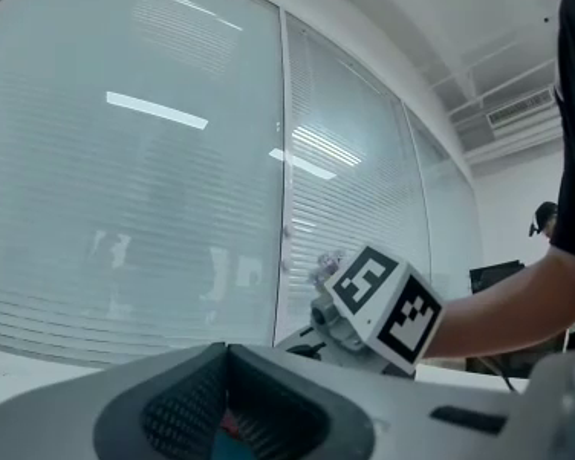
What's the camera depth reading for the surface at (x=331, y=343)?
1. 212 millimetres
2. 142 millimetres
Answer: 1
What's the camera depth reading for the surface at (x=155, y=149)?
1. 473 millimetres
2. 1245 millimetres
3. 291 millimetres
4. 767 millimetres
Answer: 1
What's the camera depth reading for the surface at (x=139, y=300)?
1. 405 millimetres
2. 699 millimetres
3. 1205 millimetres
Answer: 1
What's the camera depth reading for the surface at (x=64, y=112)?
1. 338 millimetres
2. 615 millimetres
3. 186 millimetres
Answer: 1
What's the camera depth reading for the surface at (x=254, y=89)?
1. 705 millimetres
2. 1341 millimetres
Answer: 1
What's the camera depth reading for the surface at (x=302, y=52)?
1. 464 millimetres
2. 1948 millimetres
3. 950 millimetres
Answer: 3
